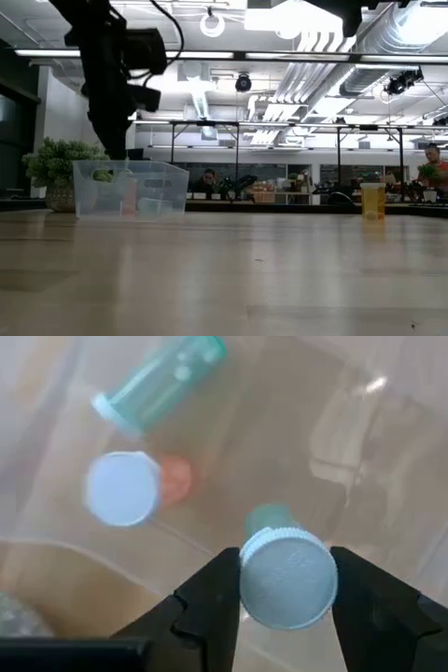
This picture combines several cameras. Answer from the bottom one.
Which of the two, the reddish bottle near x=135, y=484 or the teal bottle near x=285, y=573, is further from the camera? The reddish bottle.
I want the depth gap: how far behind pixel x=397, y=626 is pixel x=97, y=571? 5.7 inches.
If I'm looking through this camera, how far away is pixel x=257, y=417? 7.3 inches.
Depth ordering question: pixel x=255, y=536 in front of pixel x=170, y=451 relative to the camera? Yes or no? Yes.
